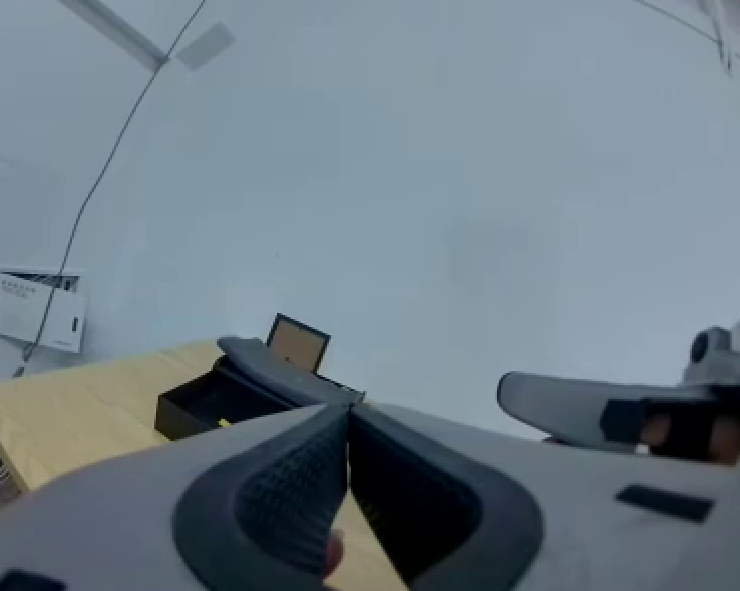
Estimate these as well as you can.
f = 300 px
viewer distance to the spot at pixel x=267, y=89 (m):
0.731
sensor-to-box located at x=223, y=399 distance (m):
0.471
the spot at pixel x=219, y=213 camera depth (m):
0.767
